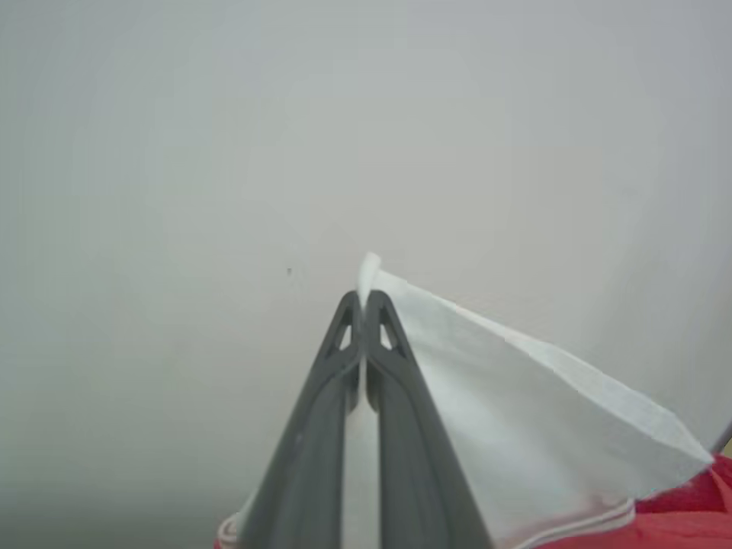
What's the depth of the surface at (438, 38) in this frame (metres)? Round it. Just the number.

0.34

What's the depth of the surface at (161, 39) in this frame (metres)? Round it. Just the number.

0.27

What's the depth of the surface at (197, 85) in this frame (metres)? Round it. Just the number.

0.29

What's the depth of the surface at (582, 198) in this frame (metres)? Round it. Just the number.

0.49

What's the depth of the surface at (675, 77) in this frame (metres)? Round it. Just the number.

0.47

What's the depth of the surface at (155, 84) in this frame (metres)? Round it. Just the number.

0.28

